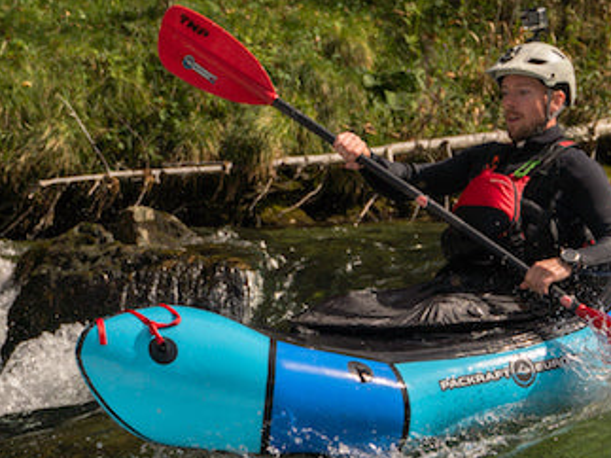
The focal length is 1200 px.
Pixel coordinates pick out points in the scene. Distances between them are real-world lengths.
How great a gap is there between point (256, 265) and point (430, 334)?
2.14 meters

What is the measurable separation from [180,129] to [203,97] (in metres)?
0.40

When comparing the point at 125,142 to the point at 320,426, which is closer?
the point at 320,426

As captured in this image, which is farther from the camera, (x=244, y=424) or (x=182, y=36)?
(x=182, y=36)

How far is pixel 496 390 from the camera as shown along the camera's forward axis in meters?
4.04

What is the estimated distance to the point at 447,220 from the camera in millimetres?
4449

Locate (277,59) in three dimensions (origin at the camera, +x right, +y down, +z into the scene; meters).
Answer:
(-0.21, -1.30, 9.38)

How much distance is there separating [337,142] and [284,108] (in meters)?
0.32

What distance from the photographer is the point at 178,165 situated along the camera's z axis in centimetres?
825

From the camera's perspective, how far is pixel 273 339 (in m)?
3.77

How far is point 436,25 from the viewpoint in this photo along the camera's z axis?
10.7m

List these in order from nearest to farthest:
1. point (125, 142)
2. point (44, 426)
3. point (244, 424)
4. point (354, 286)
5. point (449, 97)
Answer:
point (244, 424) < point (44, 426) < point (354, 286) < point (125, 142) < point (449, 97)

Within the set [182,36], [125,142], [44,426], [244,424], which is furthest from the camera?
[125,142]

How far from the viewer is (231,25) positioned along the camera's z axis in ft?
32.2

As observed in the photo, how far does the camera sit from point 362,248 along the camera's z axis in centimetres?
739

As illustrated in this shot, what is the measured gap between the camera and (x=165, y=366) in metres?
3.59

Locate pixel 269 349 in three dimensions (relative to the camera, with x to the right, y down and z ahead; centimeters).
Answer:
(-11, 37, 371)

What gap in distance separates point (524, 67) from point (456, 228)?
2.11 ft

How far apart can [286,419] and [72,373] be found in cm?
173

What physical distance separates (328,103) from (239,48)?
3924 millimetres

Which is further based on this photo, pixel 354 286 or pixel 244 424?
pixel 354 286

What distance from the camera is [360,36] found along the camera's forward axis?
396 inches

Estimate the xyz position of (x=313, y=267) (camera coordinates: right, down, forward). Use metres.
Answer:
(0.04, 0.22, 6.84)
